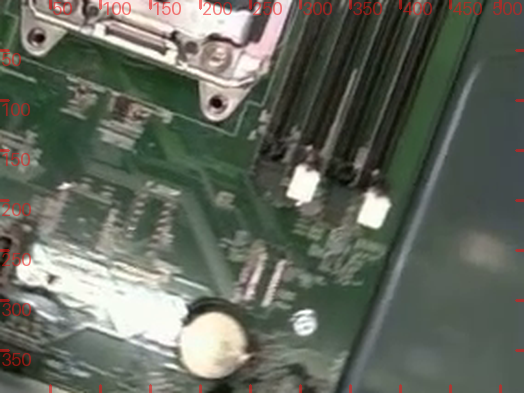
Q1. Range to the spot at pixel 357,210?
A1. The camera is 20.3 centimeters from the spot at pixel 357,210.

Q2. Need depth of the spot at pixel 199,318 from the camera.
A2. Roughly 21.4 centimeters from the viewpoint.

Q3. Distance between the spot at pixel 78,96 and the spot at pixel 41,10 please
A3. Around 2.7 centimeters, point to point.

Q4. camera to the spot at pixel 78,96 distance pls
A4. The spot at pixel 78,96 sits about 20.9 centimeters away.

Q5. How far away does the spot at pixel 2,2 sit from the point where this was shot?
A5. It's about 20.3 centimeters away.

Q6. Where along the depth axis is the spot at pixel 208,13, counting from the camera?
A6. It's 20.0 centimeters away.

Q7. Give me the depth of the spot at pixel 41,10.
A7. Maybe 20.1 centimeters.

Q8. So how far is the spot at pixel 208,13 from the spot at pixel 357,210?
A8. Roughly 6.8 centimeters in a straight line.

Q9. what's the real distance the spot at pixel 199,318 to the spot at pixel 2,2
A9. Around 10.8 centimeters, point to point.

